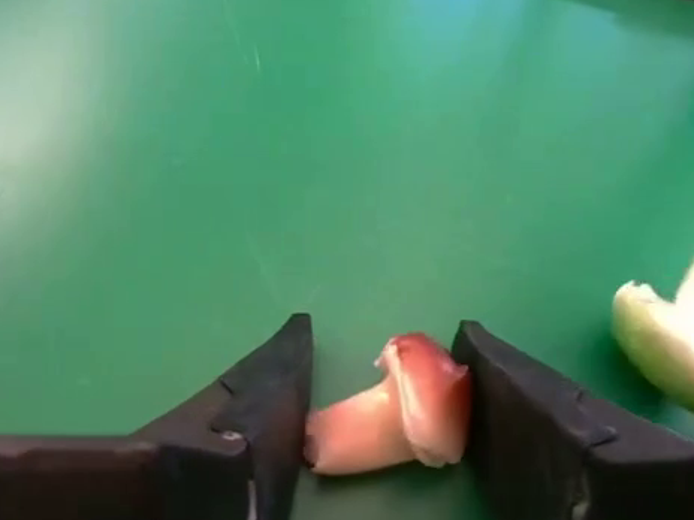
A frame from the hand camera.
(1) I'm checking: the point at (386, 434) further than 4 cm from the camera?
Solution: yes
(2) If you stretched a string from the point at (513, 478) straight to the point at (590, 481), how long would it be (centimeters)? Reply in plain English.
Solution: The estimated distance from the point at (590, 481) to the point at (513, 478) is 2.0 cm.
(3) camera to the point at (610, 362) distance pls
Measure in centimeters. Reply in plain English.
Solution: Looking through the camera, the point at (610, 362) is about 11.5 cm away.
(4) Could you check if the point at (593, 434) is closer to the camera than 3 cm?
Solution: no
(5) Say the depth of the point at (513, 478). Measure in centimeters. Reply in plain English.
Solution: From the lens, the point at (513, 478) is about 7.6 cm away.
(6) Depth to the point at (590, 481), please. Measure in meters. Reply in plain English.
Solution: Seen from the camera, the point at (590, 481) lies at a depth of 0.058 m.
